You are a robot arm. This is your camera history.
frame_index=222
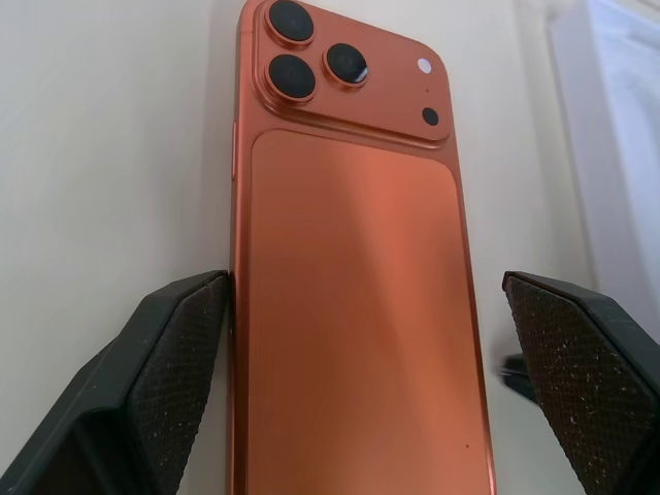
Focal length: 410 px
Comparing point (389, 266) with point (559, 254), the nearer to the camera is point (389, 266).
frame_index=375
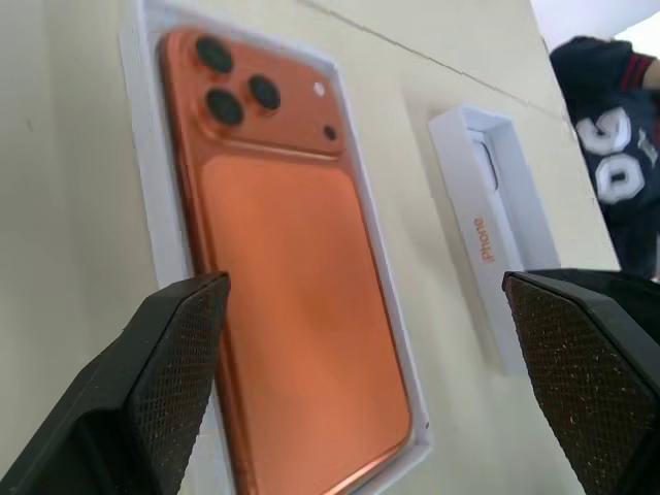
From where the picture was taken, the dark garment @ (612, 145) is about 0.780 m away.
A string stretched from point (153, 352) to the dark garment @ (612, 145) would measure 0.944 m.
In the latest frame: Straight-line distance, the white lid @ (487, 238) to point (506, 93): 0.249 m.
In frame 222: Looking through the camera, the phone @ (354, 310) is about 0.102 m away.
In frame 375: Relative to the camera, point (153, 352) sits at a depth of 0.063 m.
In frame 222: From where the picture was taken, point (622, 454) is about 0.061 m away.
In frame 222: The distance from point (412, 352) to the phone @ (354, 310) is 0.020 m.
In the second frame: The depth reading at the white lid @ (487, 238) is 0.272 m.
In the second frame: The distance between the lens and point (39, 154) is 0.119 m.
